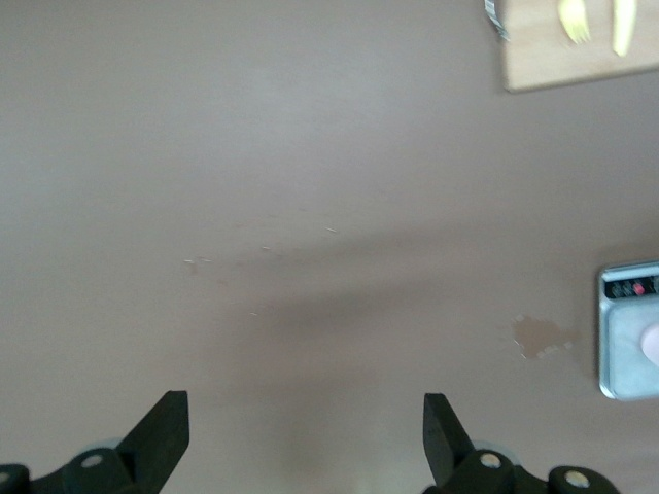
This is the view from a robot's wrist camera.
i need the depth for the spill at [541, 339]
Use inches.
~23.4 in
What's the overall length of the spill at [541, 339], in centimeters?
~9.5 cm
